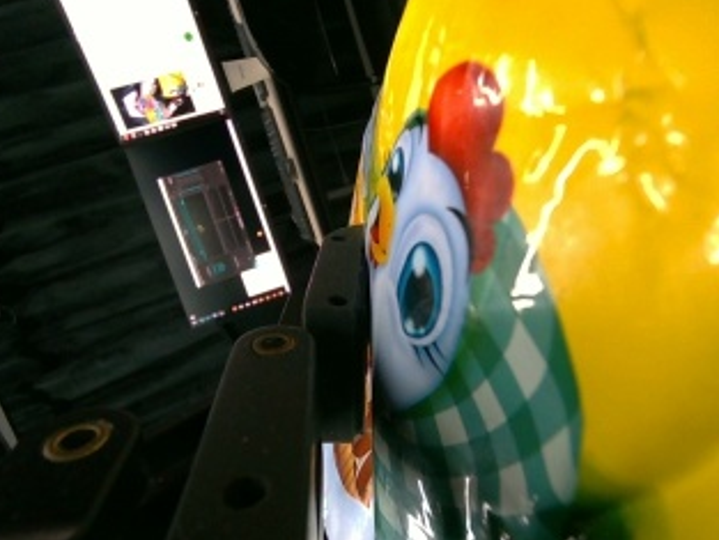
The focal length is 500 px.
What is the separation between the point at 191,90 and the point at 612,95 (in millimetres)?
1788

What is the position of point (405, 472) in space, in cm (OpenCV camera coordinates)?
(0.8, 3.4, 8.3)

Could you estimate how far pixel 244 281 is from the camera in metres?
1.780

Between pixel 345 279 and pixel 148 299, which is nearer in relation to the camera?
pixel 345 279

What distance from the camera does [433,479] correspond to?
3.00 inches

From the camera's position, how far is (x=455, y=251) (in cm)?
6.9

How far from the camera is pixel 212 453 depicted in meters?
0.063

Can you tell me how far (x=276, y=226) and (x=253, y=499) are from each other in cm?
177.0

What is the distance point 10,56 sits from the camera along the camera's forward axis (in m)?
2.031

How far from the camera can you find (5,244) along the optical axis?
2.109 meters

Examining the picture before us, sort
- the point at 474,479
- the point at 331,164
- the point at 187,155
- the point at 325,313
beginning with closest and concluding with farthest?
1. the point at 474,479
2. the point at 325,313
3. the point at 187,155
4. the point at 331,164

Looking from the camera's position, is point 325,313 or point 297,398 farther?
point 325,313

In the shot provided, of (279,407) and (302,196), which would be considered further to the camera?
(302,196)

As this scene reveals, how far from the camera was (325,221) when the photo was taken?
1370 millimetres

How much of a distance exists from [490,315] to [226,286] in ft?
5.850

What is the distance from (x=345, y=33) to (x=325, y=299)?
1240 mm

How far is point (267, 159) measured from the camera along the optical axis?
192.2cm

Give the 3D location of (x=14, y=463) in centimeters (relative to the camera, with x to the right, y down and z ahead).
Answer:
(-4.2, 2.4, 6.4)

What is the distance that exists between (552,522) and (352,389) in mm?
45

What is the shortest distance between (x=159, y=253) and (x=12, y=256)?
0.568 metres

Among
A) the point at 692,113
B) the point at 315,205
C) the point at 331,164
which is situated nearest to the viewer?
the point at 692,113

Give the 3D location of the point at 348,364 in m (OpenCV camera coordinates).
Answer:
(-0.002, 0.018, 0.095)

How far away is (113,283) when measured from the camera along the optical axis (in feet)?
7.083
